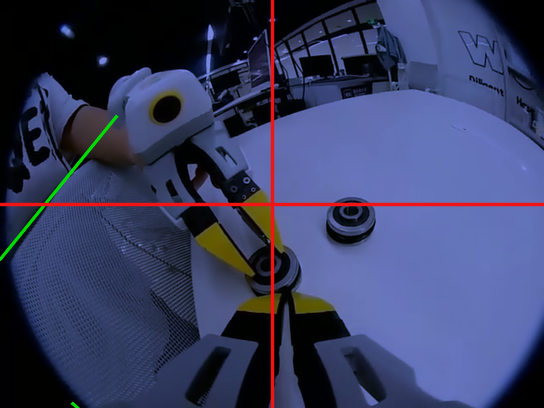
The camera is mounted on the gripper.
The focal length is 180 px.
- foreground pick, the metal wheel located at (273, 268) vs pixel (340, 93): the metal wheel located at (273, 268)
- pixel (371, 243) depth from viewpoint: 135 millimetres
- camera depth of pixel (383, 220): 148 millimetres
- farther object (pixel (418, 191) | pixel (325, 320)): pixel (418, 191)
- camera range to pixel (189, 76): 87 millimetres
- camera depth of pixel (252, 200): 132 millimetres
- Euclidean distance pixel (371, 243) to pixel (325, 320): 89 millimetres
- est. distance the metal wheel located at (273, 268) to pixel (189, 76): 150 millimetres
